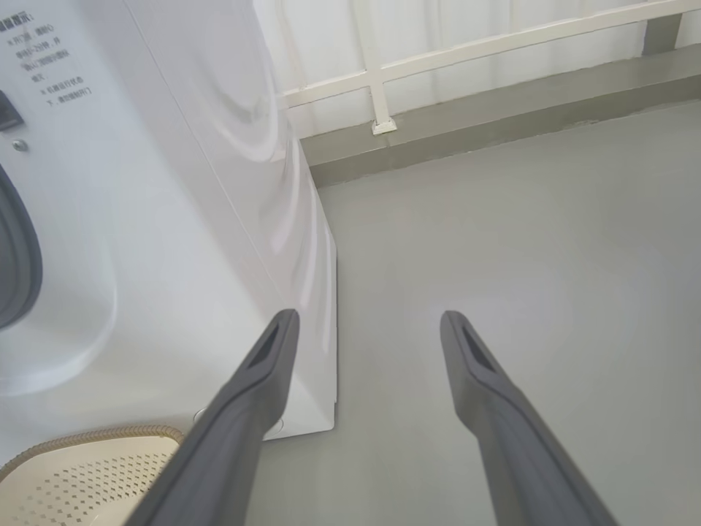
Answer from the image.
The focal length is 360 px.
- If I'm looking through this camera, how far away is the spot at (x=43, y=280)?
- Approx. 320 mm.
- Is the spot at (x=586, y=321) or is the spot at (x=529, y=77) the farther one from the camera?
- The spot at (x=529, y=77).
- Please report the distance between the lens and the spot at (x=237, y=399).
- Approx. 75 mm.
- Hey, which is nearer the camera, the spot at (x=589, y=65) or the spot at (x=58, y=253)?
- The spot at (x=58, y=253).
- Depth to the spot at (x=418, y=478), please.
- Approx. 412 mm.
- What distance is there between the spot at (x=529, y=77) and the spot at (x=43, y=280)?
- Approx. 1336 mm.
